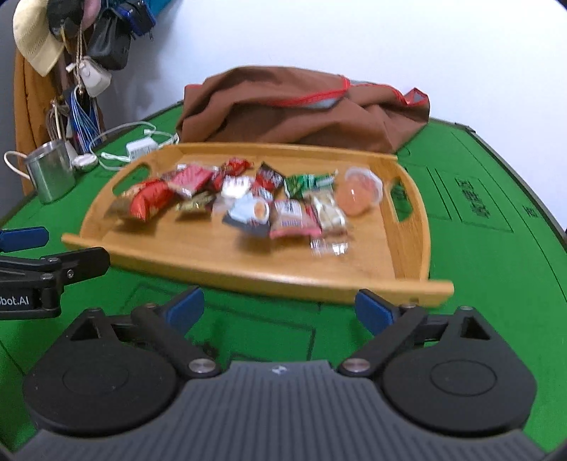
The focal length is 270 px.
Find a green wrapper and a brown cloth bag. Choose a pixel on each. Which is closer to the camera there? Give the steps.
Green wrapper: pixel (296, 184), depth ≈ 28.9 cm
Brown cloth bag: pixel (245, 104), depth ≈ 37.1 cm
Comparison: 28.9 < 37.1
Closer: green wrapper
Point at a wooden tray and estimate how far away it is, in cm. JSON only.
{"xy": [386, 258], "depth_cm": 22.6}
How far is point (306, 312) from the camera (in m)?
0.196
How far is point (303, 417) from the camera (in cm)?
4.1
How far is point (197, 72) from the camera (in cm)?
80.8
